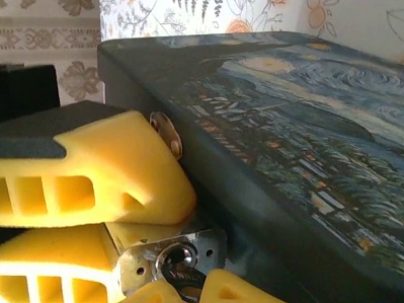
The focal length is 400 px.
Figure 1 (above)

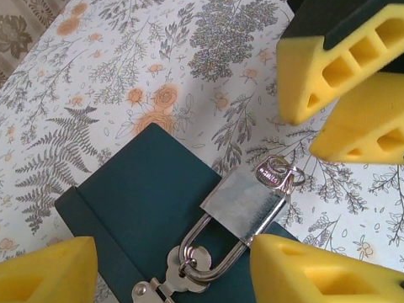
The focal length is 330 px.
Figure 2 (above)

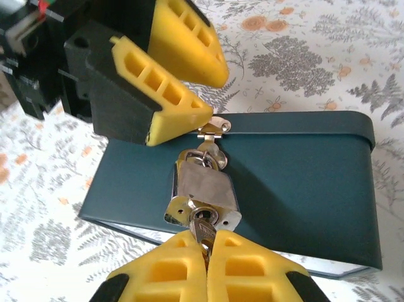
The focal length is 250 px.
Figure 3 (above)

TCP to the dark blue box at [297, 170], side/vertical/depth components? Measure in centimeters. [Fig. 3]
Estimate: 5 centimeters right, 1 centimeter up and 4 centimeters forward.
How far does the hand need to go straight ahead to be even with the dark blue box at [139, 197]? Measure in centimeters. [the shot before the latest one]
Approximately 7 centimeters.
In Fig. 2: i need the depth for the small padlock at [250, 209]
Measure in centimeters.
Its depth is about 14 centimeters.
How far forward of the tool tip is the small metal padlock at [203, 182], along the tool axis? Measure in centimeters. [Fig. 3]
I'd say 2 centimeters.
